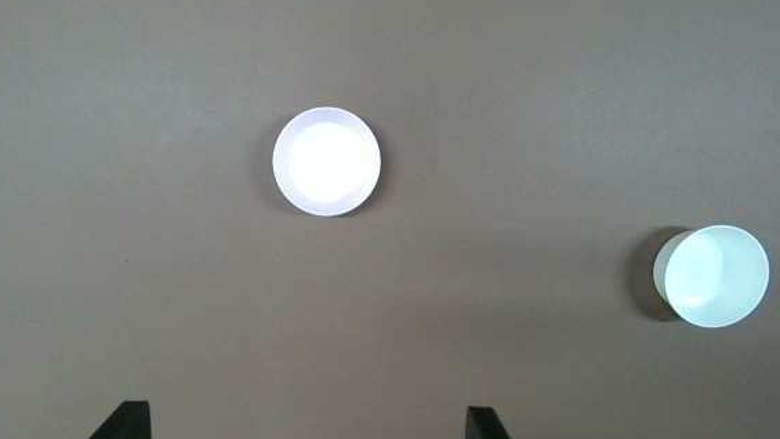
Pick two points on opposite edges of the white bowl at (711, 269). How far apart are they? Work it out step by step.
True size ≈ 11.5 cm
Edge pixels: (710, 227), (710, 326)
Size in the image = 326 - 227 = 99 px
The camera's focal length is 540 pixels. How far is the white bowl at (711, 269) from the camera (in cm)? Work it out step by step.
Distance = focal length · true size / size in the image = 540 · 11.5 / 99 = 62.7 cm
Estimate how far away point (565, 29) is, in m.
0.619
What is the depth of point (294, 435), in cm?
66.5
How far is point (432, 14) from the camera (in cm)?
61.8
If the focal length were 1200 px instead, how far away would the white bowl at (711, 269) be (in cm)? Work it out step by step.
Distance = focal length · true size / size in the image = 1200 · 11.5 / 99 = 139.4 cm
